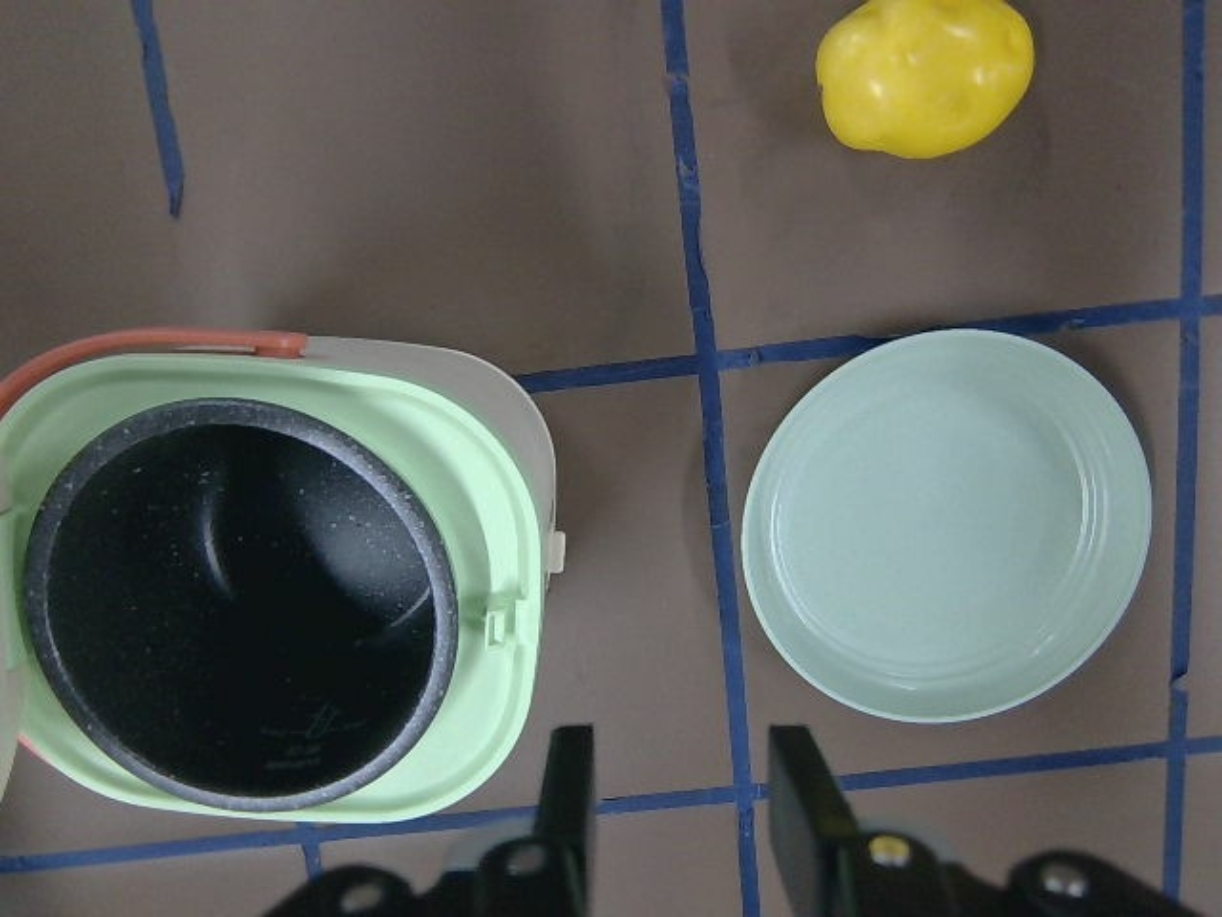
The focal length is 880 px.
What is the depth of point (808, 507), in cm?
44.3
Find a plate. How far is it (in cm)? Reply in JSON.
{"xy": [948, 520], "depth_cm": 44.9}
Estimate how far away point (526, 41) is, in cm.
40.9
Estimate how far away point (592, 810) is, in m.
0.137
